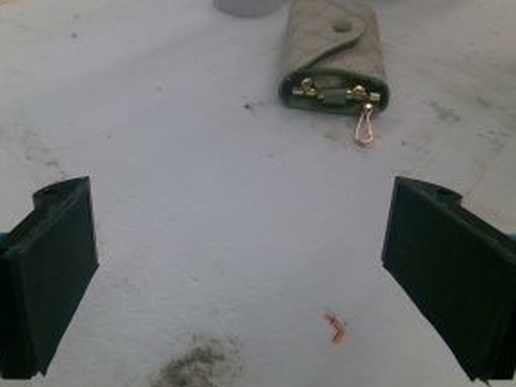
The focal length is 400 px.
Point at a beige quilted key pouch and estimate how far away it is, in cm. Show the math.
Pixel: (335, 80)
Endpoints: (284, 62), (383, 73)
Size in pixels = √((383 - 284)² + (73 - 62)²) = 100 px
Physical size ≈ 5.6 cm
Distance from the camera = focal length · physical size / size in pixels = 400 · 5.6 / 100 = 22.4 cm
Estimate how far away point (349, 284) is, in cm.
15.6
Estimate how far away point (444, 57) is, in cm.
28.0
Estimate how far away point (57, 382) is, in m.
0.131
